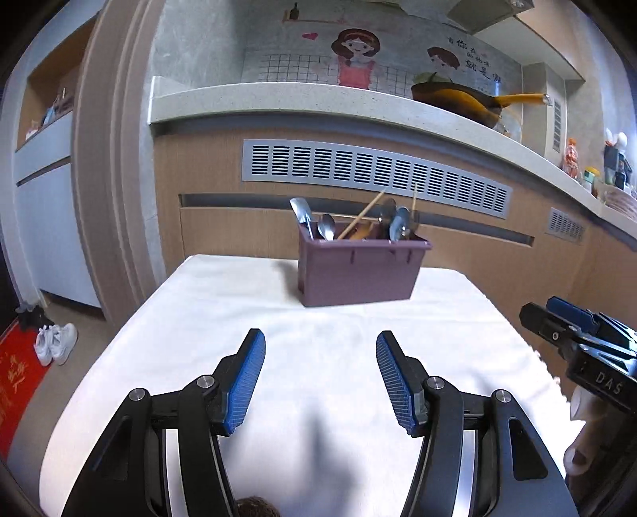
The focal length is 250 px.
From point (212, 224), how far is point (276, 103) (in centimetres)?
26.3

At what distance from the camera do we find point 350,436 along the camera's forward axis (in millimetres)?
175

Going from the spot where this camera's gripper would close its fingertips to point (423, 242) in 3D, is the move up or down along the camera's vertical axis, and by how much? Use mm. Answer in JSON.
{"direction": "up", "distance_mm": 72}

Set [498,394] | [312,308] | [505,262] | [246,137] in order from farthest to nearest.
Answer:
[505,262], [246,137], [312,308], [498,394]

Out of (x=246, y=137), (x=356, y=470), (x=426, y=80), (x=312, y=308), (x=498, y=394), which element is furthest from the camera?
(x=426, y=80)

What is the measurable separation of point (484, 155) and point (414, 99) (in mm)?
388

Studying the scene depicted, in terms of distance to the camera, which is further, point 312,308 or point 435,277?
point 435,277

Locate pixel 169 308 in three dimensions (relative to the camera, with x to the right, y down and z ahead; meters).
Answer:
(-0.208, 0.055, 0.290)

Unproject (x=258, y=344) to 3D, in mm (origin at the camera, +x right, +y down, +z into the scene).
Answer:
(-29, 36, 110)

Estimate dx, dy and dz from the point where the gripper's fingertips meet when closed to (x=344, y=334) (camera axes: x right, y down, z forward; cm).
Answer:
(3.2, 4.8, 16.9)

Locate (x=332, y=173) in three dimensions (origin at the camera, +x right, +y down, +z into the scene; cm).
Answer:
(2.4, -16.9, 41.6)

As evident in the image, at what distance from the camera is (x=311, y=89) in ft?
1.066

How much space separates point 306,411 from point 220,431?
0.517 ft

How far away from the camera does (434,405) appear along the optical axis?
2.59 inches

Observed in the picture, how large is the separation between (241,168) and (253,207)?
0.263 feet

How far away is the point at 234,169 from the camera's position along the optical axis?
406 millimetres

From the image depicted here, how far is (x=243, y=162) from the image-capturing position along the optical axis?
0.400 metres

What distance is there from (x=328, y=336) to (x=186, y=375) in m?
0.173

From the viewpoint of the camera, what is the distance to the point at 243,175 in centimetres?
41.2

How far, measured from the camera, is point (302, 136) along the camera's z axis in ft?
1.261

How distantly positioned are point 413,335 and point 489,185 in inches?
15.10

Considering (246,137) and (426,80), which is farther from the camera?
(426,80)

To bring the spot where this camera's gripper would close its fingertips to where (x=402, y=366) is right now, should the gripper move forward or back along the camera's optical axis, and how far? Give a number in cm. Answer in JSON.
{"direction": "back", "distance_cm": 4.5}

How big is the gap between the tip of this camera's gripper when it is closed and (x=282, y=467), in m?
0.124

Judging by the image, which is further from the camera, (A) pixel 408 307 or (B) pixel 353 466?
(A) pixel 408 307

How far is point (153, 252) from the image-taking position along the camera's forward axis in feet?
1.419

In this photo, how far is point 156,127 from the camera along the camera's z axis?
344 millimetres
